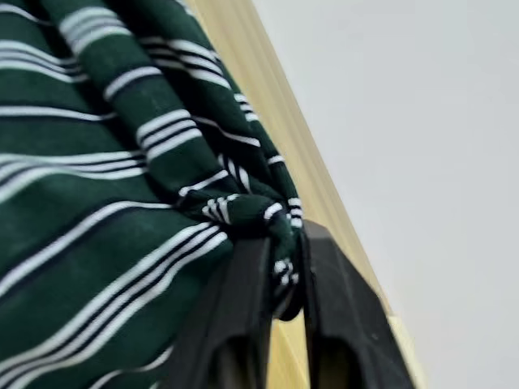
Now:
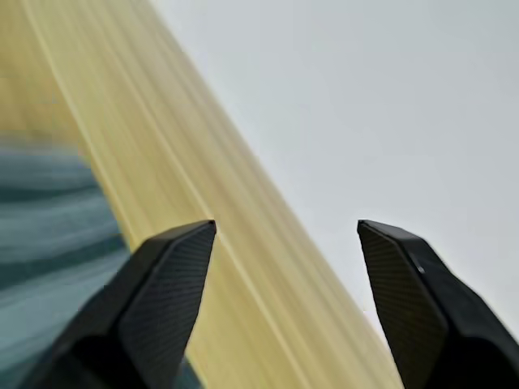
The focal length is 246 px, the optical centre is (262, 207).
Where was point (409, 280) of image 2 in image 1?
on the gripper
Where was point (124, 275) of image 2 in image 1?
on the gripper
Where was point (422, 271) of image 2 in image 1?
on the gripper
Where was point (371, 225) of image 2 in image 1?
on the gripper
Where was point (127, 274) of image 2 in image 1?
on the gripper
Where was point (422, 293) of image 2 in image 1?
on the gripper
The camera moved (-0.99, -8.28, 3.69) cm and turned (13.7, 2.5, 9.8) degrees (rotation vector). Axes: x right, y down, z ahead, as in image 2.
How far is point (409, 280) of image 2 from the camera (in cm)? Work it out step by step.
In image 1: it moves with the camera, so can't triangulate
Depth by eye ~ 6.2 cm
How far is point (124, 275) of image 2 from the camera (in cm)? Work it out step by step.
In image 1: it moves with the camera, so can't triangulate
Depth by eye ~ 5.9 cm
